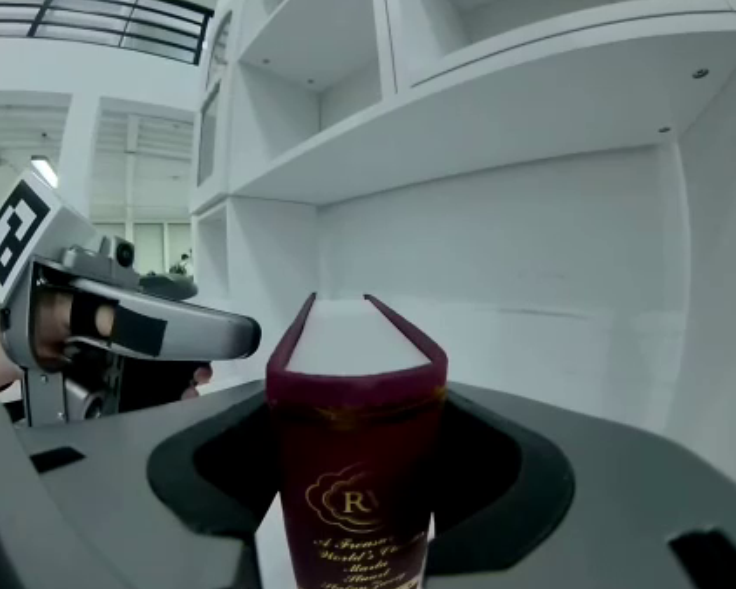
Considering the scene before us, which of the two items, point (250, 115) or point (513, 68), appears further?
point (250, 115)

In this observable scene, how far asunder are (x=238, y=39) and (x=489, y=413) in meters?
0.786

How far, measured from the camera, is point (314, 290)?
0.650 meters

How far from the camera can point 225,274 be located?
730mm

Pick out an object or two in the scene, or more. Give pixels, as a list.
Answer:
- book (358, 561)

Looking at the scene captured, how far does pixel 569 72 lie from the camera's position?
12.4 cm

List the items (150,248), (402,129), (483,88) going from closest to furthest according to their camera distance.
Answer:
(483,88) → (402,129) → (150,248)

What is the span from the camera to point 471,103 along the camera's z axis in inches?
7.30

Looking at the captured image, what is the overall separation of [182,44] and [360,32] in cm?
274.3

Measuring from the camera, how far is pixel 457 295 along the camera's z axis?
0.459 m

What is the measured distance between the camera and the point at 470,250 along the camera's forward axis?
0.429 meters

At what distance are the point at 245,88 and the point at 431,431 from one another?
68.5 cm

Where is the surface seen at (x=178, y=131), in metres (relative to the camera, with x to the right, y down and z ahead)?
(-1.858, -1.528, 1.918)

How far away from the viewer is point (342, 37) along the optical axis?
1.276ft

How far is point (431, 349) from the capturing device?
0.330ft

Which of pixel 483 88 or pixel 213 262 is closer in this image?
pixel 483 88

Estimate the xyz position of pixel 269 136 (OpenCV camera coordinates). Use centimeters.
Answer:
(-22.7, -35.5, 51.2)

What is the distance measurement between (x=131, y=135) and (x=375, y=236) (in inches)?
118.93
